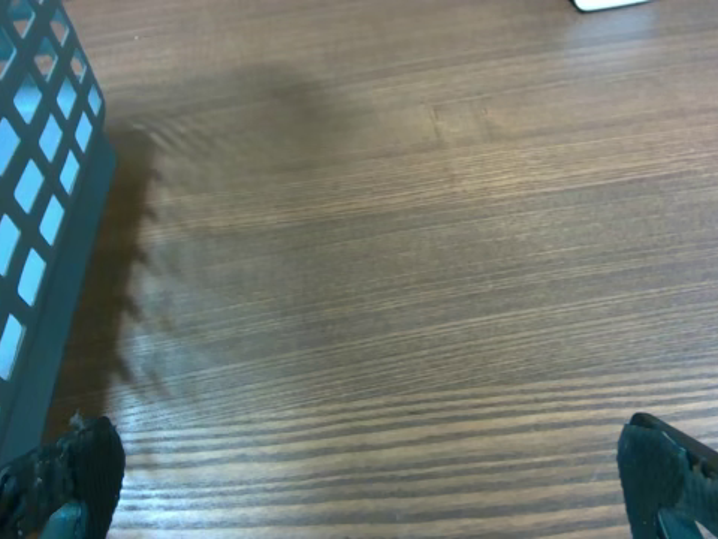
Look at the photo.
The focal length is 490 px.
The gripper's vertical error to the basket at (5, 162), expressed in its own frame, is 2cm up.
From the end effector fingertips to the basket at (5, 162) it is 22cm.
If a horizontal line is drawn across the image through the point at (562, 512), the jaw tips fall above it.
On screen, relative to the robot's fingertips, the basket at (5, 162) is higher.
